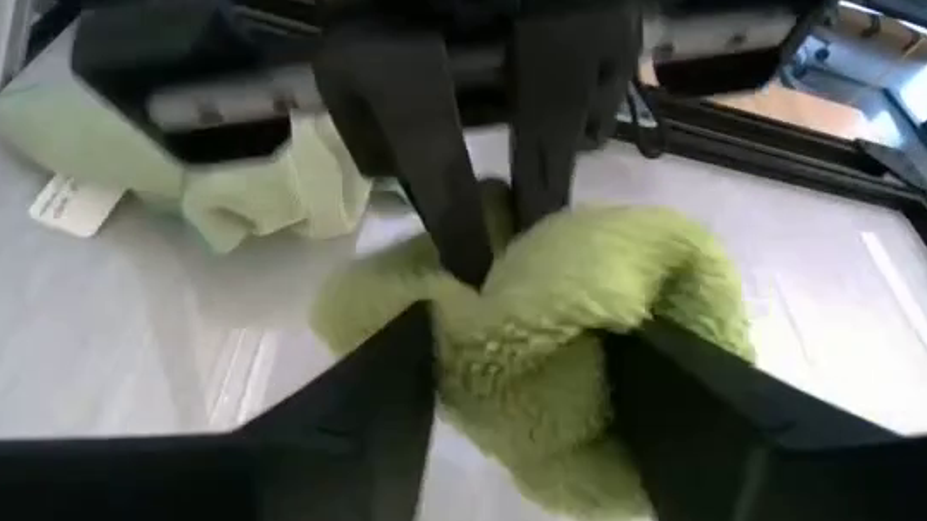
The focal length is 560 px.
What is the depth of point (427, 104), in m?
0.11
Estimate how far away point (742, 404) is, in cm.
6.5
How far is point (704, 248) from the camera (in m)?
0.09
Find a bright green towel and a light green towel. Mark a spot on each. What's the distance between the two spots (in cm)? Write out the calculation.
Bright green towel: at (609, 267), depth ≈ 9.1 cm
Light green towel: at (300, 190), depth ≈ 26.7 cm
Offset in the image plane ≈ 10.8 cm
Depth offset = 26.7 − 9.1 = 17.6 cm
Total distance = √(offset in the image plane² + depth offset²) = √(10.8² + 17.6²) = 20.6 cm
